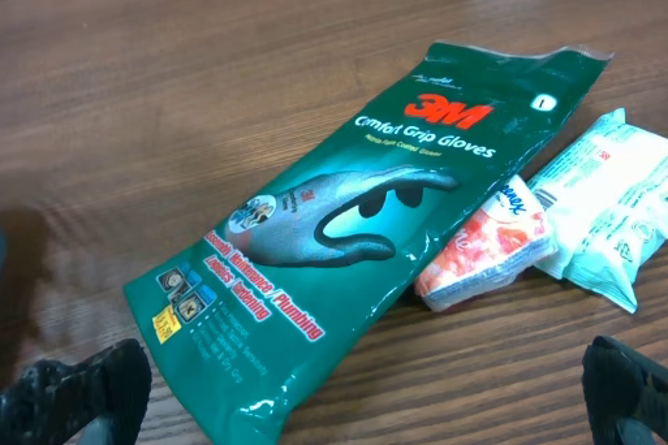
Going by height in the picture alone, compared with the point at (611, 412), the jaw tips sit higher.
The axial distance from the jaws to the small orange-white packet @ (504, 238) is 10.4 cm.
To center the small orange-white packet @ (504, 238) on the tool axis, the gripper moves 6.4 cm right and 2.8 cm down.
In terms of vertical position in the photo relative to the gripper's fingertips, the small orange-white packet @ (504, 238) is further up.
